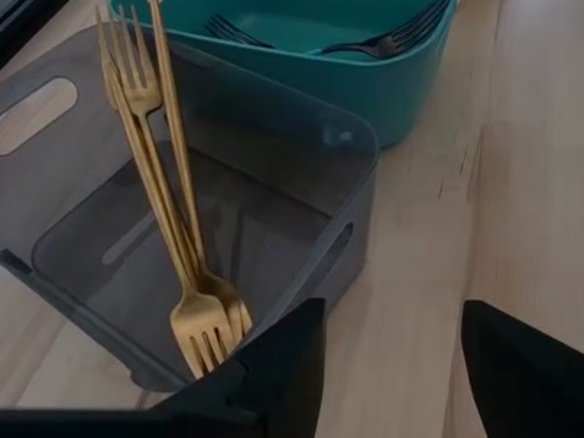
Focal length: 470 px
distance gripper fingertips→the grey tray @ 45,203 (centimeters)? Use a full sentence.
From the fingertips, the distance to the grey tray @ 45,203 comes to 25.3cm.
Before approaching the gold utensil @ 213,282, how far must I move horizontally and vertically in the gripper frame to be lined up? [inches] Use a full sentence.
To line the gripper up with the gold utensil @ 213,282 in its own frame, it should move 3.0in left and 1.3in down.
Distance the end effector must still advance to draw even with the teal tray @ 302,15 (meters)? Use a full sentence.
The fingertips would draw even with the teal tray @ 302,15 after a forward move of 0.308m.
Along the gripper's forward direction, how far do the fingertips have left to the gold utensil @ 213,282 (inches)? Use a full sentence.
Only counting the approach direction, the gold utensil @ 213,282 is forward of the fingertip plane by 3.8in.
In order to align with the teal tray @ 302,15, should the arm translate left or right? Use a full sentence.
Compared with the jaws, the teal tray @ 302,15 is off to the left.
